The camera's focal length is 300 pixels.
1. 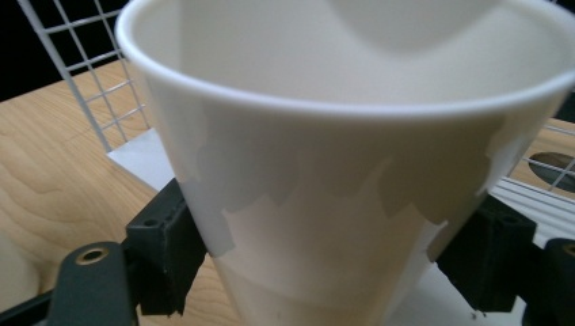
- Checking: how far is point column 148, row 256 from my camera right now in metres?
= 0.065
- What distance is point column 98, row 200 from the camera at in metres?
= 0.234
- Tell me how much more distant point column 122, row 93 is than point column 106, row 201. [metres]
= 0.134
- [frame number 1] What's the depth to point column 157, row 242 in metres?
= 0.063
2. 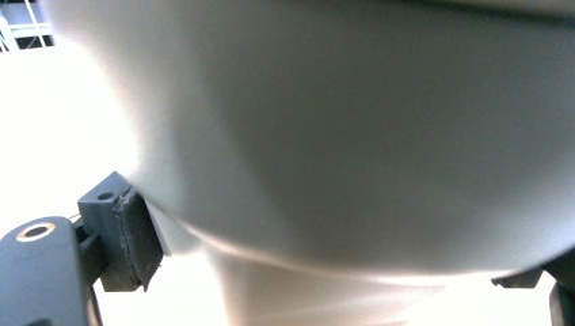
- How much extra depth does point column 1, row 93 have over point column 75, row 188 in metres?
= 0.079
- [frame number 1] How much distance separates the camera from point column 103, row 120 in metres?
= 0.322
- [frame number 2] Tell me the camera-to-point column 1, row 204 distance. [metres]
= 0.156
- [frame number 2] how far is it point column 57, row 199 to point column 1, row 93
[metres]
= 0.160
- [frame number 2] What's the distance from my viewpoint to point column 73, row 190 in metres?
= 0.161
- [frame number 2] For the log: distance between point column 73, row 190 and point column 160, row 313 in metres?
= 0.089
